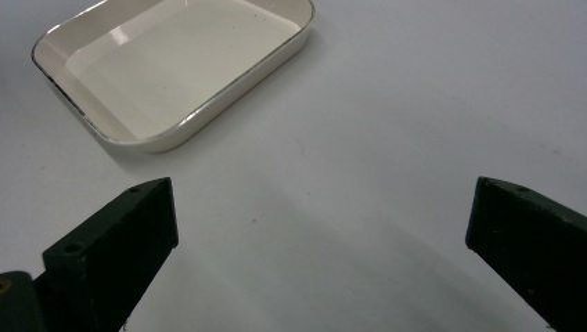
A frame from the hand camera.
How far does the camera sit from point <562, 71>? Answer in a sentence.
It's about 6.5 inches away.
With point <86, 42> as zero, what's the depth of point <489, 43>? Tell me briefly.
Just about -1.6 inches.
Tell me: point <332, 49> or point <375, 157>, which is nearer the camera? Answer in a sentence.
Point <375, 157> is the nearer one.
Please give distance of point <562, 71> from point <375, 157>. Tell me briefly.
About 4.7 inches, straight-line.
